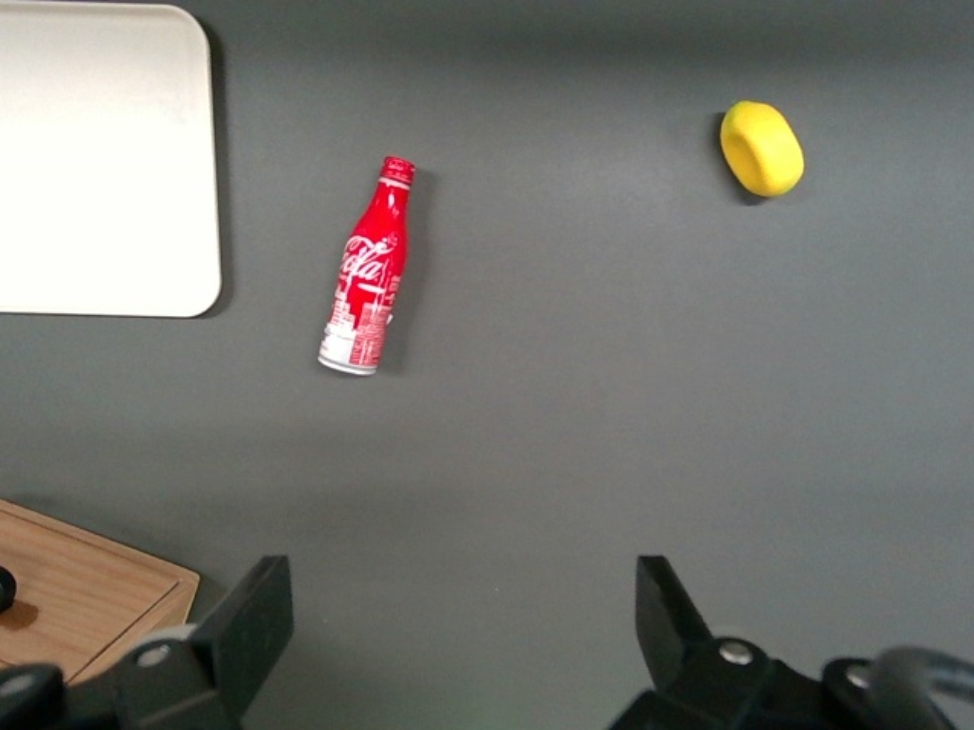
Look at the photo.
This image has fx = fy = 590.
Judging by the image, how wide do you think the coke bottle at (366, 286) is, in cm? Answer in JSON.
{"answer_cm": 5.3}

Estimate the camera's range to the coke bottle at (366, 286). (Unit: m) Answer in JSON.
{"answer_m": 0.499}

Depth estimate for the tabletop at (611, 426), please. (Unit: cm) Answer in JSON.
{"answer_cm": 56.9}

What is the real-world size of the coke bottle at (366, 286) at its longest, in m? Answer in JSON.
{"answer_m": 0.191}

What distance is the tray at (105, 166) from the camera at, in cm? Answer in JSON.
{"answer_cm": 52.7}

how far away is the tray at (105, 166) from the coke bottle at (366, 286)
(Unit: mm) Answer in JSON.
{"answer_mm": 270}

